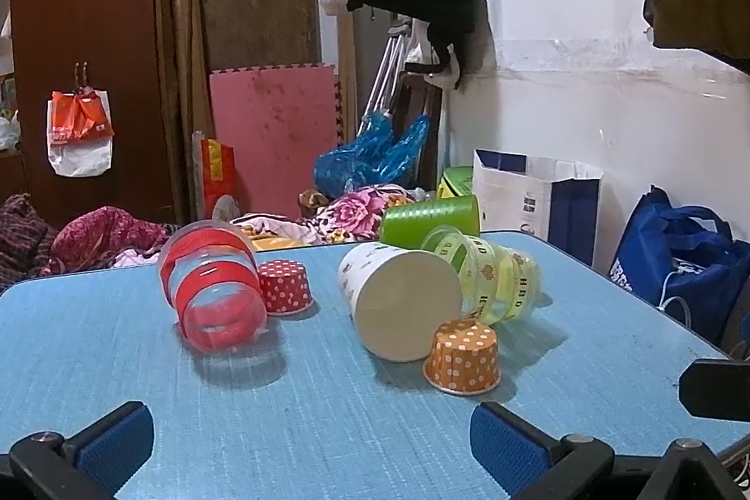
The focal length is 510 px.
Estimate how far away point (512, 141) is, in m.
1.22
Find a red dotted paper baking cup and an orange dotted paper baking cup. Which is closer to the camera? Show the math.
Red dotted paper baking cup: at (285, 288), depth ≈ 37.6 cm
Orange dotted paper baking cup: at (463, 359), depth ≈ 27.7 cm
Depths: 27.7 < 37.6
Answer: orange dotted paper baking cup
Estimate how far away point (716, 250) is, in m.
0.58
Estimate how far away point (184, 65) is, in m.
2.42
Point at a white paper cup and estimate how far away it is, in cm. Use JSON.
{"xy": [395, 301], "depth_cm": 29.7}
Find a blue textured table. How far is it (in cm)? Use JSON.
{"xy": [54, 353], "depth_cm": 33.4}
